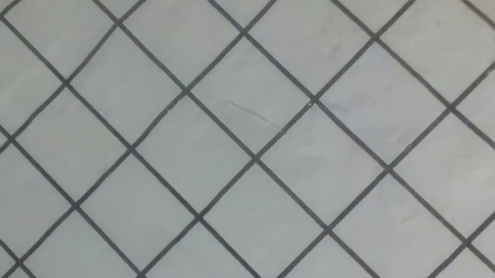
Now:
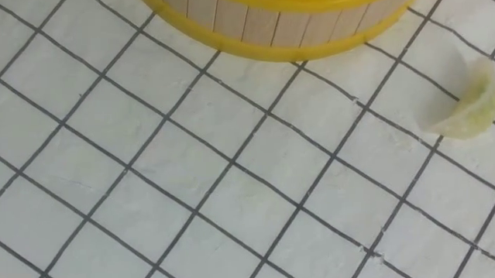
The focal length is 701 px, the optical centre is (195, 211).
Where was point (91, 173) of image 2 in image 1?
[269, 102]
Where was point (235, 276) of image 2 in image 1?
[425, 257]
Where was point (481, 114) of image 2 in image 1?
out of view
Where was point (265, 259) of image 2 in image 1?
[467, 243]
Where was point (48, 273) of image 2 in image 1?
[203, 217]
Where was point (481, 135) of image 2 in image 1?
out of view
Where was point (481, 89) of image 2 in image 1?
out of view
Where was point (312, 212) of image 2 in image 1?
out of view
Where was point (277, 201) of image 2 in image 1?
out of view
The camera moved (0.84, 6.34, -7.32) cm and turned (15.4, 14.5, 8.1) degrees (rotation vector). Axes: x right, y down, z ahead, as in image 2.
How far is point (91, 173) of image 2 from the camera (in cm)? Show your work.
In image 1: (269, 102)
Lens distortion: small
With the camera's turn undone = (269, 102) rotated by (-15.4, -14.5, -8.1) degrees = (87, 295)
Parallax in y = 295 - 173 = 122 px
Pixels from centre = 295 - 211 = 84 px
Depth = (focal length * move down - pixels from centre * move ahead) / parallax = (701 * 6.34 - 84 * (-7.32)) / 122 = (4444.34 - (-614.88)) / 122 = 5059.22 / 122 = 41.5 cm
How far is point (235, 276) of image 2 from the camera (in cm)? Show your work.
In image 1: (425, 257)
Lens distortion: small
With the camera's turn undone = (425, 257) rotated by (-15.4, -14.5, -8.1) degrees = (263, 426)
Parallax in y = 426 - 276 = 150 px
Pixels from centre = 426 - 211 = 215 px
Depth = (focal length * move down - pixels from centre * move ahead) / parallax = (701 * 6.34 - 215 * (-7.32)) / 150 = (4444.34 - (-1573.8)) / 150 = 6018.14 / 150 = 40.1 cm
